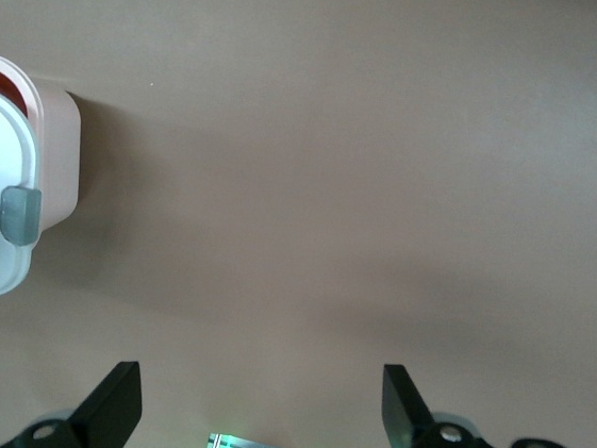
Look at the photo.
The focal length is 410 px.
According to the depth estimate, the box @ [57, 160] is 19.8 in from the camera.
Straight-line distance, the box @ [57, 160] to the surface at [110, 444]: 18.6 in.
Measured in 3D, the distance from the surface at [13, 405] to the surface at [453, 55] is 35.4 in.
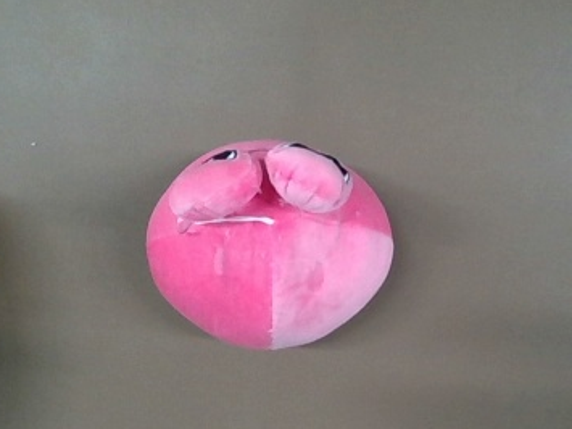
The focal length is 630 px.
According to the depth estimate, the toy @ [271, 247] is 16.0 in from the camera.
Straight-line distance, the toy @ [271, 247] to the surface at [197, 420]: 10.0 in.
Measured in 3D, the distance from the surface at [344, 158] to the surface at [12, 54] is 11.6 in.
